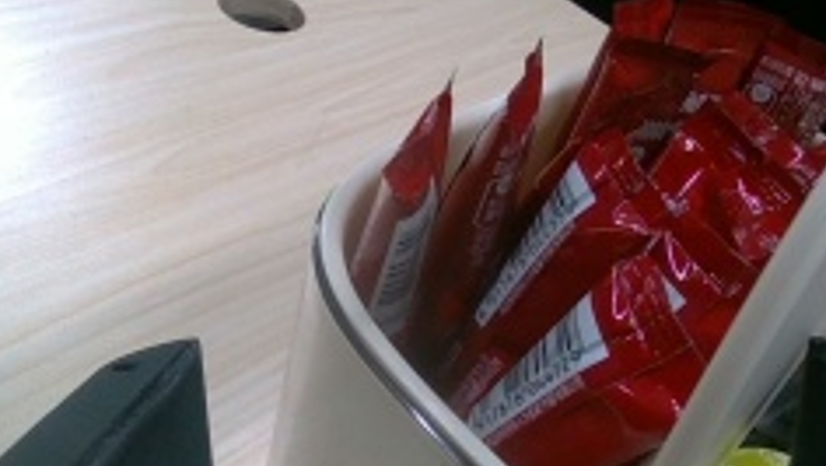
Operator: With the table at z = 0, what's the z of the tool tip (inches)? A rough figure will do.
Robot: 5 inches
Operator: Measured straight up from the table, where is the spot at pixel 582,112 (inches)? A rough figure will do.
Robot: 5 inches
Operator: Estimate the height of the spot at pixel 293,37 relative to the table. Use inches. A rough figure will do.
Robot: 0 inches
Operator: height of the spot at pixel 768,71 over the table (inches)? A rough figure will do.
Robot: 6 inches
